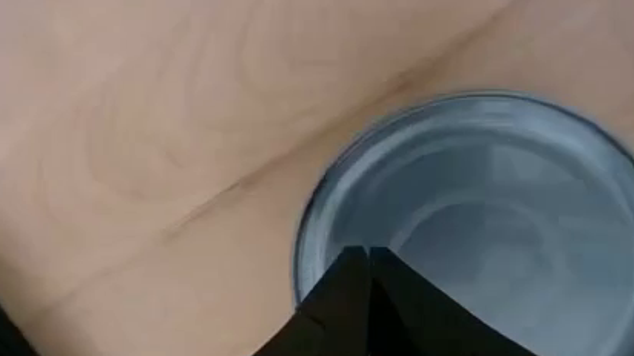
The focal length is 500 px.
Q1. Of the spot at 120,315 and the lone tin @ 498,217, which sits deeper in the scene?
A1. spot at 120,315

